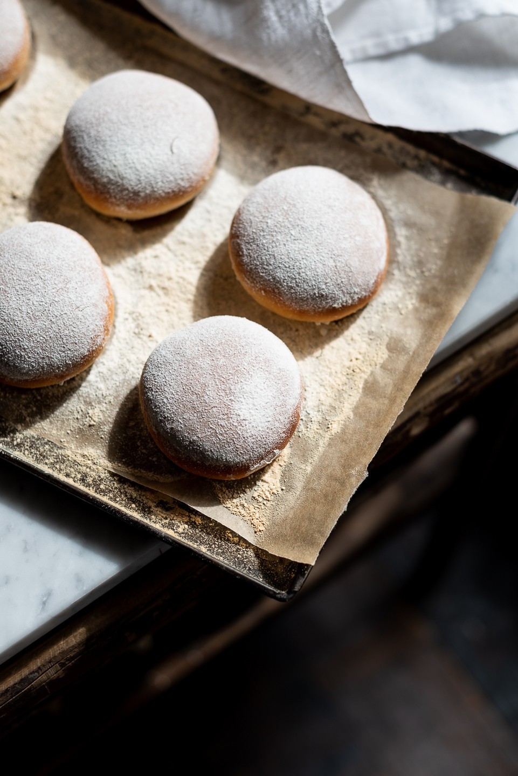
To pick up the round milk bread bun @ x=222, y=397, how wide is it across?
8.8 centimeters
